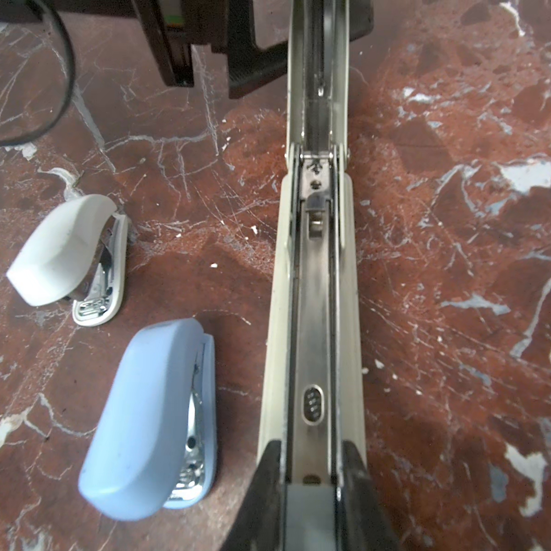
[request] Which one is more in the foreground, the small white stapler at (68,257) or the small blue stapler at (149,419)? Format: JSON
[reply] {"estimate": "small blue stapler"}
[request] How broad is the small blue stapler at (149,419)? [meters] Roughly is fine. Format: JSON
[reply] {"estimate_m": 0.04}
[request] So how far is the small white stapler at (68,257) from the small blue stapler at (149,419)? [meters] Roughly is fine. Format: JSON
[reply] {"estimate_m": 0.09}
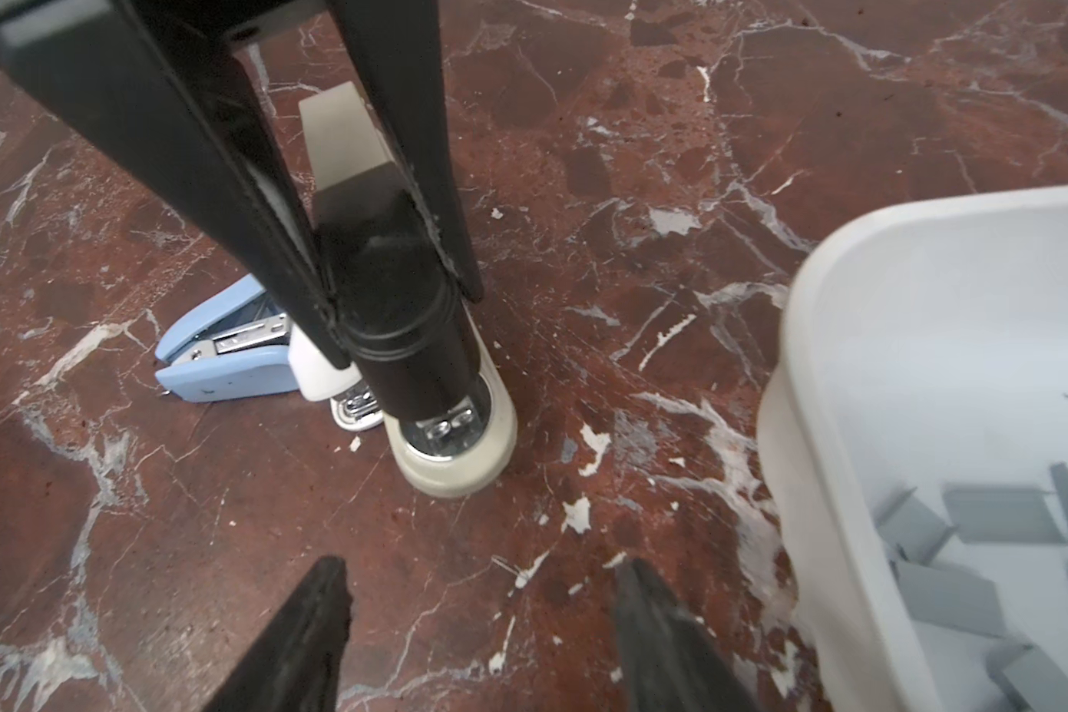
[request] Which one is more in the foreground, the white tray or the staples? Format: JSON
[reply] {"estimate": "white tray"}
[request] So how far is the staples at (1003,515) from the white tray at (793,379)? [meters] Roughly is fine. Format: JSON
[reply] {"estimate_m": 0.10}
